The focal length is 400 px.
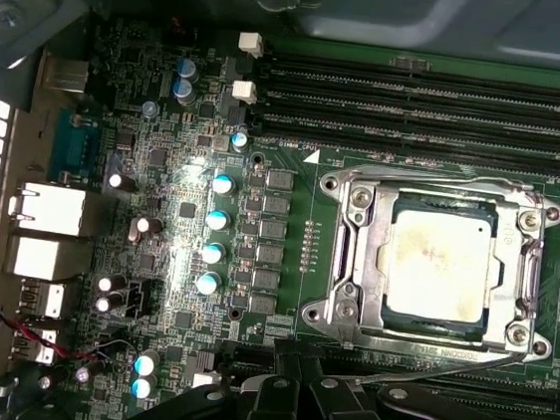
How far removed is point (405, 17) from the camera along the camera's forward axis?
0.156m

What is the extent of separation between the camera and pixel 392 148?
6.57 inches

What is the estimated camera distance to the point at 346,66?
16.9 centimetres

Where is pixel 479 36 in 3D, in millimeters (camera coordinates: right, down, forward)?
(80, -70, 156)

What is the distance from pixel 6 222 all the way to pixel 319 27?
14.5 centimetres

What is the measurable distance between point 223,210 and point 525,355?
0.137 m

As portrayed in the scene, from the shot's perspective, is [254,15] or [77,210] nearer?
[77,210]

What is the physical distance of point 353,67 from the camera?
6.66 inches

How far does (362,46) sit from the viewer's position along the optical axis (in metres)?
0.171

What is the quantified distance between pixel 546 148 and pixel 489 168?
0.025m

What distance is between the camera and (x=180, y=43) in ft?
0.566

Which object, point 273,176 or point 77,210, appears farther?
point 273,176

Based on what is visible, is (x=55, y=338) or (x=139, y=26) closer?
(x=55, y=338)

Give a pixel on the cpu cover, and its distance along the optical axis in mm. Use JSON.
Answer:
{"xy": [513, 260], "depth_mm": 159}

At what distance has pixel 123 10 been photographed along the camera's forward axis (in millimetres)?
168

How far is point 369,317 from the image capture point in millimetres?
158

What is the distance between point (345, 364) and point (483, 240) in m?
0.075

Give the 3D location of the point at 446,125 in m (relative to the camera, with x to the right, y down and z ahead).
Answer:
(0.071, -0.036, 0.167)
